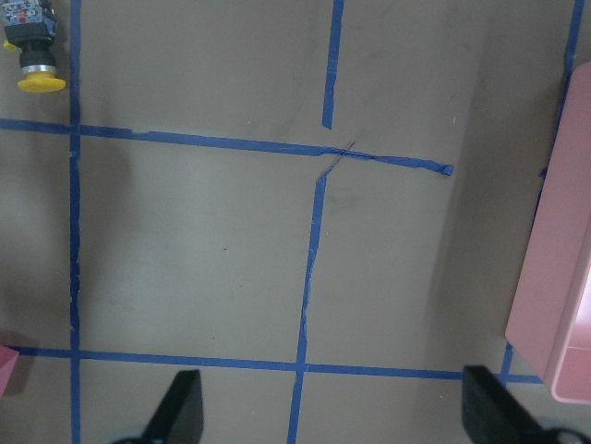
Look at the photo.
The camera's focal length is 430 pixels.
Let me know the depth of the spot at pixel 491,121. About 43.2 cm
Distance from the spot at pixel 572,260 to the spot at pixel 472,355? About 16.0 cm
What depth would a depth sensor at the camera report for the spot at pixel 572,260? About 38.1 cm
depth check: the spot at pixel 290,61 beyond the spot at pixel 448,351? Return a boolean. False
Could you estimate how far the spot at pixel 472,355 is from the camera? About 48.1 cm
camera to the spot at pixel 444,374 distance pls About 48.3 cm
Depth of the spot at pixel 474,81 from the viewer? About 42.4 cm
